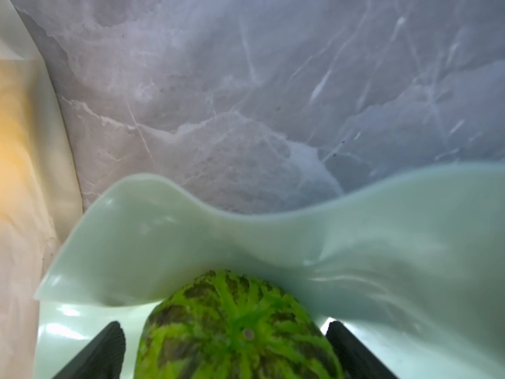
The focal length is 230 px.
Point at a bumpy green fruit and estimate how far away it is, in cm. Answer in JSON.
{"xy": [234, 351], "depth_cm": 6.7}
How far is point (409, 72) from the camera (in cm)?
7.6
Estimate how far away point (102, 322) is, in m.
0.098
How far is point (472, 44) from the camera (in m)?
0.069
